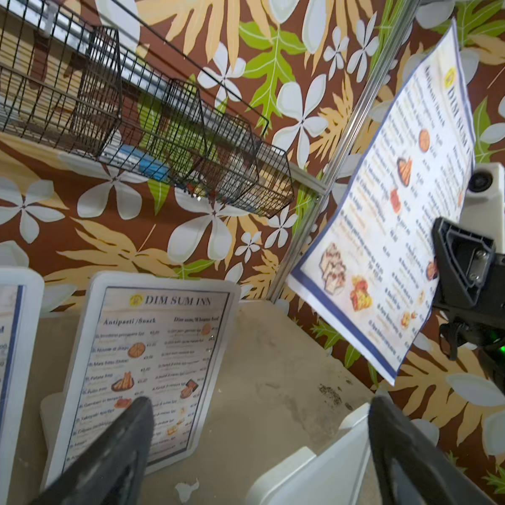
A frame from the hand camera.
The along-axis distance from the fingertips to the framed menus at <153, 325> works out to 0.16 m.
I need to move sideways to line up with the framed menus at <153, 325>, and the move is 0.11 m to the left.
